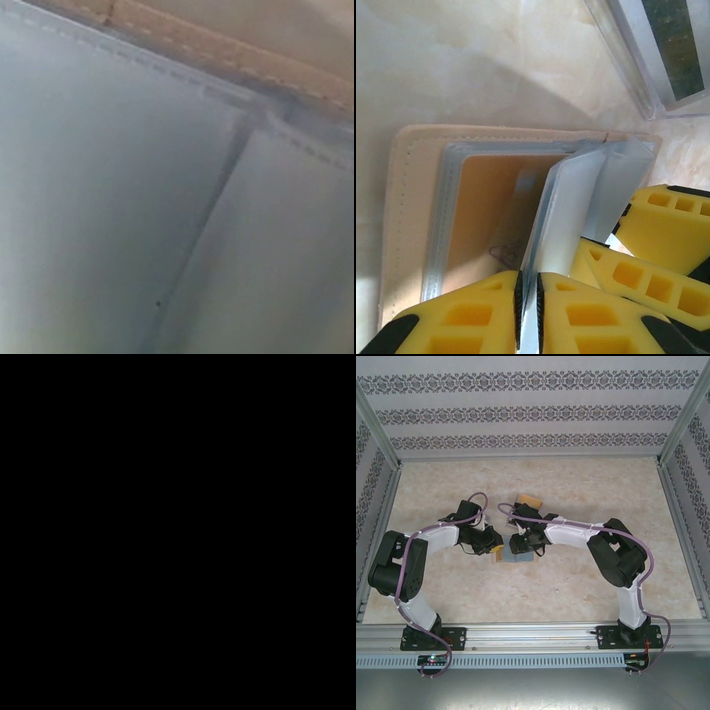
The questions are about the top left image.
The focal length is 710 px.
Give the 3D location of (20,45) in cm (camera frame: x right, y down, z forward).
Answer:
(-2.3, -2.0, 10.7)

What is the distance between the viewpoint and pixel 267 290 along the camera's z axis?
0.097 meters

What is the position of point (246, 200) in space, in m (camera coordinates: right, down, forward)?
(0.010, 0.003, 0.096)

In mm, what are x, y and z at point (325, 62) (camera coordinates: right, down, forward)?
(19, -15, 91)

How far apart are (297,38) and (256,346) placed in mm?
43

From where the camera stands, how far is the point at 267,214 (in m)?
0.095

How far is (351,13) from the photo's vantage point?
0.290ft

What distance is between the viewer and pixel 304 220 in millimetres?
93

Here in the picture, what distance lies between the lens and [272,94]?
94 millimetres

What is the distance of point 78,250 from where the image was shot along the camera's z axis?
4.25 inches

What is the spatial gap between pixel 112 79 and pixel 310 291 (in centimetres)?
4.1

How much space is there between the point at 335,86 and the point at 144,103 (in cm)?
2.7

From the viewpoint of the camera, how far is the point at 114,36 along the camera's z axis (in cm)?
10.1

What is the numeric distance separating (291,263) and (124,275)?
0.084 feet

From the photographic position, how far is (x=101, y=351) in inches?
4.30

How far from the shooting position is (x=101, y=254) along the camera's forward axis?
106 millimetres
